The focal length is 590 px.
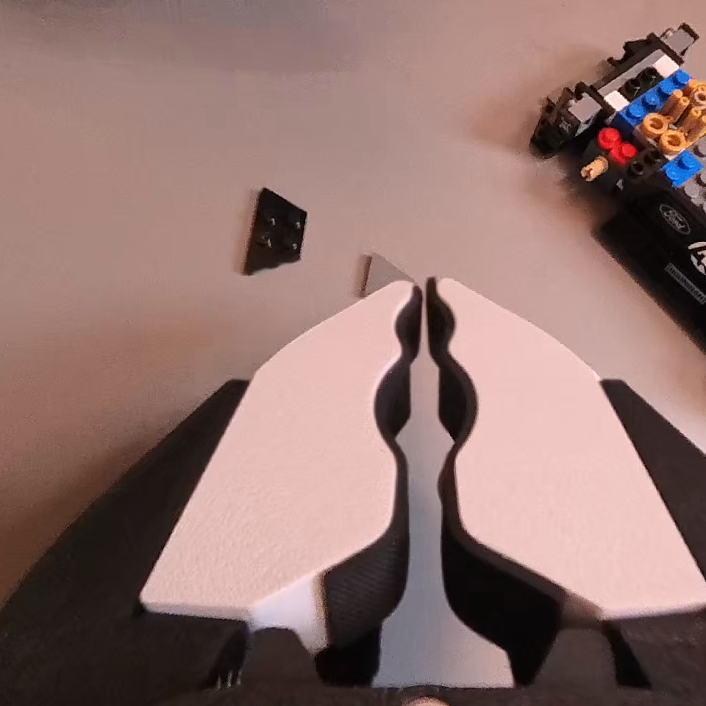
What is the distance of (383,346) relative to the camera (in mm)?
104

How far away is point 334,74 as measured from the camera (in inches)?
8.46

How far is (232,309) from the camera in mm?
188

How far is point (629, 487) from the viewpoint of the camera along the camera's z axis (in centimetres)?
7.4

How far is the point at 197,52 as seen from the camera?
8.57 inches

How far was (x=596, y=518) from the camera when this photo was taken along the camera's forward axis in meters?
0.07

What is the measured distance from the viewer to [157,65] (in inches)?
8.50

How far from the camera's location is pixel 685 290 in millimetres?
180
